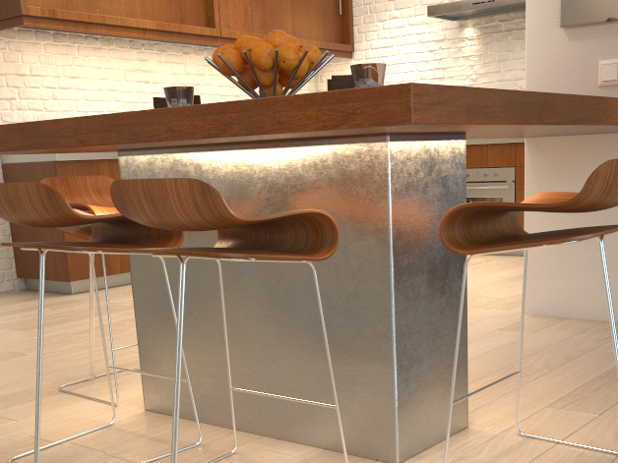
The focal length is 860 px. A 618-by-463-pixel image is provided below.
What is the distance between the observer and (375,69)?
2195 mm

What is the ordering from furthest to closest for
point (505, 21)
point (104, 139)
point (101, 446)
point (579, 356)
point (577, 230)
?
point (505, 21), point (579, 356), point (101, 446), point (104, 139), point (577, 230)

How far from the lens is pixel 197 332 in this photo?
8.61 ft

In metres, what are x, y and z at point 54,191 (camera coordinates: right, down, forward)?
(-0.61, -0.09, 2.13)

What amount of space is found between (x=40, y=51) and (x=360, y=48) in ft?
9.79

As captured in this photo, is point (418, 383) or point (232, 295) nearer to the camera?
point (418, 383)

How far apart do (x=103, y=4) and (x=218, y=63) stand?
12.7 ft

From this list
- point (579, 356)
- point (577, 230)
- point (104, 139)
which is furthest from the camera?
point (579, 356)

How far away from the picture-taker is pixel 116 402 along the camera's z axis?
114 inches

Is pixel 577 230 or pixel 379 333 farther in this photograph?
pixel 379 333

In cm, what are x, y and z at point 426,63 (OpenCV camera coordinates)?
(101, -141, 761)

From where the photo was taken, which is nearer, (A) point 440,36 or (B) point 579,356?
(B) point 579,356

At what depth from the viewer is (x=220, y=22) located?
6814 mm

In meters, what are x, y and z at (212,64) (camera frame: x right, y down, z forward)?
(-0.27, -0.45, 2.50)

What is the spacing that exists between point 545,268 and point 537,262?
5 cm

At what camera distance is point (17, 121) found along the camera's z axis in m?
6.01

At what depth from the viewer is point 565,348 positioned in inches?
135

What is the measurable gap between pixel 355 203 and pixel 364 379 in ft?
1.50

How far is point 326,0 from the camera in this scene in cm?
789

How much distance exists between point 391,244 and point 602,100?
683mm

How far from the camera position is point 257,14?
7.16 metres

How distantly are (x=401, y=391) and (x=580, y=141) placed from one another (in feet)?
7.20

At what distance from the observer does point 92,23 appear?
19.5ft
